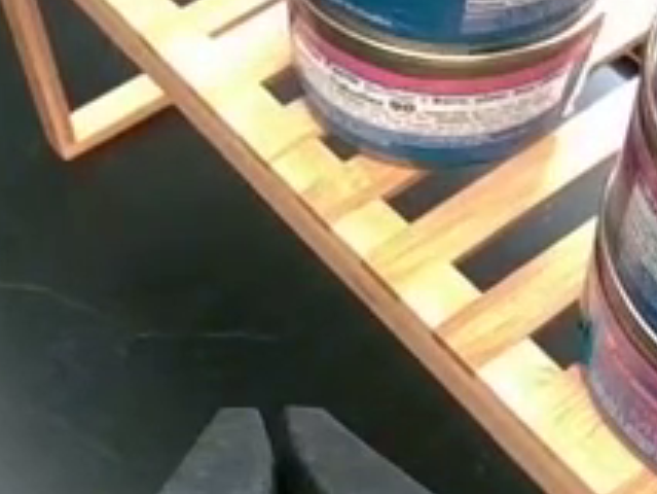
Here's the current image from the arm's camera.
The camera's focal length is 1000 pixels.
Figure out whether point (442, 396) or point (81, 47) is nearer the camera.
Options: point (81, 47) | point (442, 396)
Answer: point (442, 396)
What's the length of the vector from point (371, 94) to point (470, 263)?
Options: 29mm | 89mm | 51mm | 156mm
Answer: 51mm
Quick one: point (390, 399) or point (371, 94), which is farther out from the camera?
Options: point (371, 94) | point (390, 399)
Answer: point (390, 399)
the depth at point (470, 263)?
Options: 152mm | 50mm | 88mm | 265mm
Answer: 265mm
